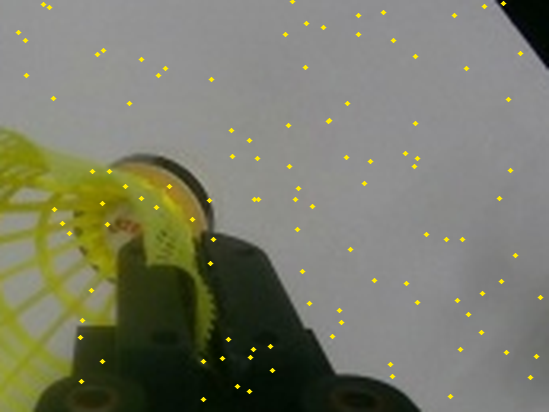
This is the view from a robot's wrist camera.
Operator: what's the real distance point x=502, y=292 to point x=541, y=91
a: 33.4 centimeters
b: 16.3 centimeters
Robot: b: 16.3 centimeters
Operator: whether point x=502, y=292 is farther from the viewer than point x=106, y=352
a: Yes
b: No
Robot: a: Yes
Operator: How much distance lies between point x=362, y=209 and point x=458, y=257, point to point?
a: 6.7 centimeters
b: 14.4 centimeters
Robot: a: 6.7 centimeters
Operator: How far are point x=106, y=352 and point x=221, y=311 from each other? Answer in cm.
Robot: 1.6 centimeters.
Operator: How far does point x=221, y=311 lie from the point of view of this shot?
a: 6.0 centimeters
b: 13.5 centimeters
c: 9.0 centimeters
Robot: c: 9.0 centimeters
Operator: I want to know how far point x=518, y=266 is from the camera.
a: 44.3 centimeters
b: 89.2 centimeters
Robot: a: 44.3 centimeters
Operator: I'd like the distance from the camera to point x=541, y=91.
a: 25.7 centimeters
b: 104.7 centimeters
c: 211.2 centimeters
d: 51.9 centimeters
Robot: d: 51.9 centimeters
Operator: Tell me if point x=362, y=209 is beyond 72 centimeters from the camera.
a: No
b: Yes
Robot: a: No
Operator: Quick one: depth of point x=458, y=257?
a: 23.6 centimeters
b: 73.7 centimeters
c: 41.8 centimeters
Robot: c: 41.8 centimeters
